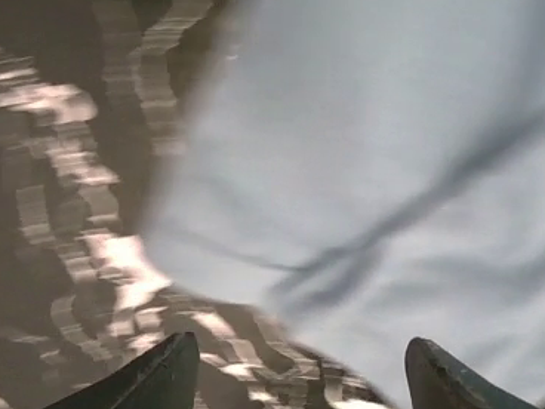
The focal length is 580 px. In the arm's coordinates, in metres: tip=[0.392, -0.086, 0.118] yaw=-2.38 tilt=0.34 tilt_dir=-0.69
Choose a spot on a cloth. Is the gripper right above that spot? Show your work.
Cloth: at (486, 135)
Where the gripper would land: (315, 190)
Error right in the image ≈ 0.067 m
Error up in the image ≈ 0.026 m
Image right, in the arm's axes = (cos(yaw), sin(yaw)) = (cos(-2.38), sin(-2.38)) = (-0.724, -0.690)
Image up, in the arm's axes = (-sin(yaw), cos(yaw)) = (0.690, -0.724)
Move = error right * image right + error up * image up = 0.067 * (-0.724, -0.690) + 0.026 * (0.690, -0.724) = (-0.031, -0.065) m
Target = tip + move = (0.392, -0.086) + (-0.031, -0.065) = (0.361, -0.151) m
Distance to move = sqrt((-0.031)^2 + (-0.065)^2) = 0.072 m
Lined up (within 0.02 m)? 0.072 >= 0.02, so no
